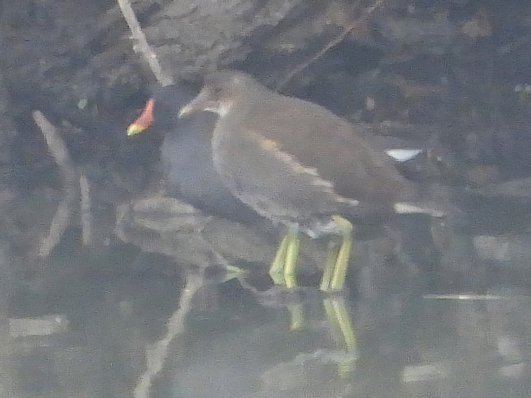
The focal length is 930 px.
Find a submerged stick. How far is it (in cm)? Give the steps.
Position in the image: (67, 188)
Edges: (42, 112), (49, 252)
Size in the image = sqrt((49 - 42)^2 + (252 - 112)^2) = 140 px
Actual size ≈ 14.5 cm
Depth = focal length * actual size / size in the image = 930 * 14.5 / 140 = 96.3 cm
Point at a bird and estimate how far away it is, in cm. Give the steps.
Position in the image: (298, 167)
Edges: (204, 85), (361, 220)
Size in the image = sqrt((361 - 204)^2 + (220 - 85)^2) = 207 px
Actual size ≈ 21.0 cm
Depth = focal length * actual size / size in the image = 930 * 21.0 / 207 = 94.3 cm
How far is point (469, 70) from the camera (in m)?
0.96
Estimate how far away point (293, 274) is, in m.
0.96
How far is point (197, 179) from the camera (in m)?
0.95
